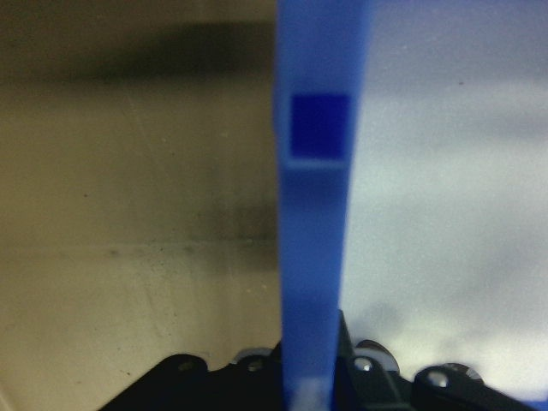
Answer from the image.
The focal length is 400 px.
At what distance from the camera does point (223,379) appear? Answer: roughly 4.2 inches
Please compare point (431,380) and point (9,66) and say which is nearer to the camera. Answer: point (431,380)
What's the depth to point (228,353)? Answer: roughly 14.7 inches
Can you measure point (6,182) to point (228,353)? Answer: roughly 9.2 inches
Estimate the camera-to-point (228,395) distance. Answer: roughly 4.0 inches
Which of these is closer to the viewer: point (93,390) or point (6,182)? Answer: point (6,182)
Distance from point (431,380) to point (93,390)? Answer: roughly 15.1 inches
